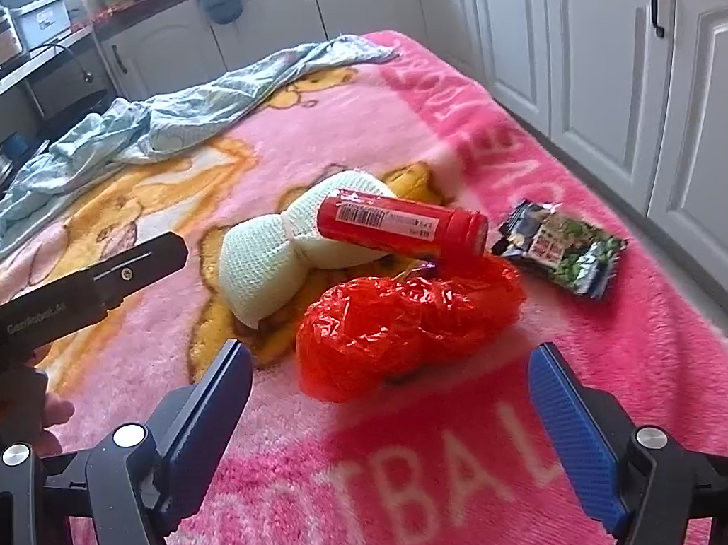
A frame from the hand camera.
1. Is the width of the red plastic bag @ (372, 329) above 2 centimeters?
Yes.
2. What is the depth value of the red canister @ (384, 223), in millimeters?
227 millimeters.
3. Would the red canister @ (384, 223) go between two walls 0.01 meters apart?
No.
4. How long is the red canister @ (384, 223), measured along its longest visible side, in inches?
4 inches.
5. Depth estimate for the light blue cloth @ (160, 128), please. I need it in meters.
0.50 meters.
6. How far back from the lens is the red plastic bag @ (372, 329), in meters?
0.18 meters.
